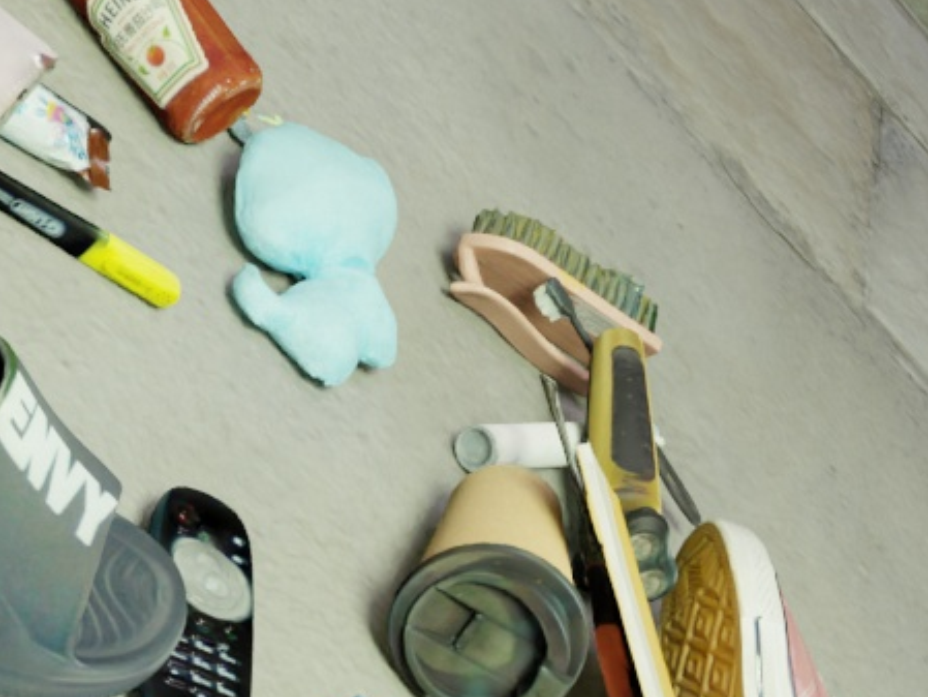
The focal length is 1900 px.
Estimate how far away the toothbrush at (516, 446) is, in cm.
112.0
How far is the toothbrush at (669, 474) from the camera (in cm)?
114.7
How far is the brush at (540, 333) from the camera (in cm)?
116.6
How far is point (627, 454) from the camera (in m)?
1.050
